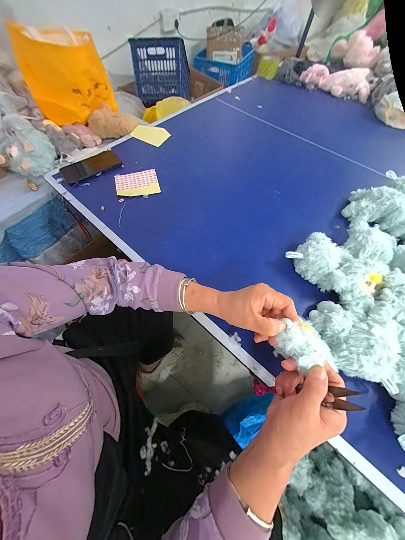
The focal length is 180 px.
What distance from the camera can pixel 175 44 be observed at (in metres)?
1.05

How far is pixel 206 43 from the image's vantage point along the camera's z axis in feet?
4.99

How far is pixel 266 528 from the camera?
0.21 m

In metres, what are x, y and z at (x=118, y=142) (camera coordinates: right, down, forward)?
(-0.285, -0.433, 0.603)

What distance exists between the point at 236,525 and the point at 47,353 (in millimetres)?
319

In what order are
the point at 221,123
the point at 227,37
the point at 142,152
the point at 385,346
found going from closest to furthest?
1. the point at 385,346
2. the point at 142,152
3. the point at 221,123
4. the point at 227,37

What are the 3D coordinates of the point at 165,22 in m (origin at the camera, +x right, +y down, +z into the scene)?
(-0.289, -1.936, 1.388)

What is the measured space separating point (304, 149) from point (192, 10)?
2000 mm

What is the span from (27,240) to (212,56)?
2109mm

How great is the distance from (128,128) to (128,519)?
3.203 ft

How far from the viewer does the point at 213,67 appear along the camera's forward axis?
57.87 inches

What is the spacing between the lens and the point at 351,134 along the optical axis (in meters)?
0.70

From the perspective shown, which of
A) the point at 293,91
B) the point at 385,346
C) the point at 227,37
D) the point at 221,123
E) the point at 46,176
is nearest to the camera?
the point at 385,346

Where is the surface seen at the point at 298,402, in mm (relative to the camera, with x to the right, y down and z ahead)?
(118, 162, 217)

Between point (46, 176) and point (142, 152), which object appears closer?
point (46, 176)

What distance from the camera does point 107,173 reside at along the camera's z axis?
1.717 feet

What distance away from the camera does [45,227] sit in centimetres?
55.9

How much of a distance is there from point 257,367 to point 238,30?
2.32m

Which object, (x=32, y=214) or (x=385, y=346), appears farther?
(x=32, y=214)

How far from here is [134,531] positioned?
0.28 meters

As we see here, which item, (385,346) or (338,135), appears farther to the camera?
(338,135)

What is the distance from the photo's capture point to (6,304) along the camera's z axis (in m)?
0.19

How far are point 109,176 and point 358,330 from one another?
695mm
